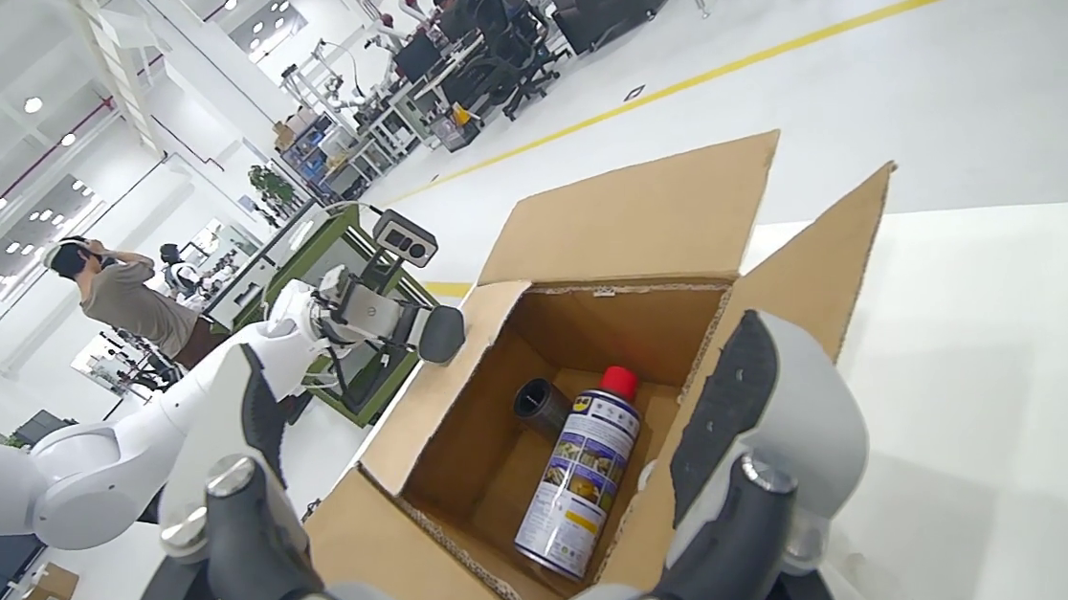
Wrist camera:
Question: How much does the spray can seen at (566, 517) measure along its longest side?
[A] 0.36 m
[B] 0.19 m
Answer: [B]

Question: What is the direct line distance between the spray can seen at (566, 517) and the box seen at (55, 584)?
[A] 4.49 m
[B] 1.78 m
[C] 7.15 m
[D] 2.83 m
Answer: [A]

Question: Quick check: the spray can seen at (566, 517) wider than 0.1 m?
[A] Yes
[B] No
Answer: [B]

